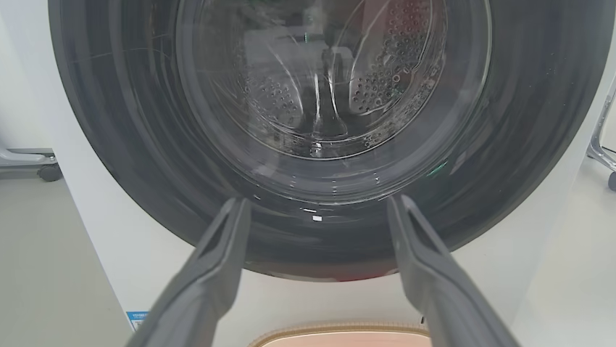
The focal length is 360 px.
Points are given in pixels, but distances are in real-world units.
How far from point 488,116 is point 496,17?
0.09 m

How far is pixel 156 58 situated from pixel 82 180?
6.45 inches

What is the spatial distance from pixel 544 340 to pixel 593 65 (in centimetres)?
58.7

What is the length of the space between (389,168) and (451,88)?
0.10m

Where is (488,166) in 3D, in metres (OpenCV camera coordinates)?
(0.177, -0.007, 0.344)

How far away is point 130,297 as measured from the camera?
1.601ft

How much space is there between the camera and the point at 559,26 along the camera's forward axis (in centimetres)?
28.0

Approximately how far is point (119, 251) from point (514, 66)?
477 millimetres

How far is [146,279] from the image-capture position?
0.47 metres

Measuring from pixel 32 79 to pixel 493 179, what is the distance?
0.44 metres

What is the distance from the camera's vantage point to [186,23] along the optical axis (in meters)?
0.32

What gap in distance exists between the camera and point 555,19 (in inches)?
10.98

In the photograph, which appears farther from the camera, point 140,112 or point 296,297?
point 296,297

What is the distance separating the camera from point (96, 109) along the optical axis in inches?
12.18

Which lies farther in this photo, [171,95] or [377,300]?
[377,300]

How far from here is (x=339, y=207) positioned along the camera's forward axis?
15.04 inches

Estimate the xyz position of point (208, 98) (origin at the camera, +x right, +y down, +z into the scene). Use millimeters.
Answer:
(-99, -75, 353)

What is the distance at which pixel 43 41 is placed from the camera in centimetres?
29.3

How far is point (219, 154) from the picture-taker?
0.37 metres

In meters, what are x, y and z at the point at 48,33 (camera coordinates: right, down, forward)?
(-0.215, -0.116, 0.289)

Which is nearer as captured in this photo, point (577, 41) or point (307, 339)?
point (577, 41)
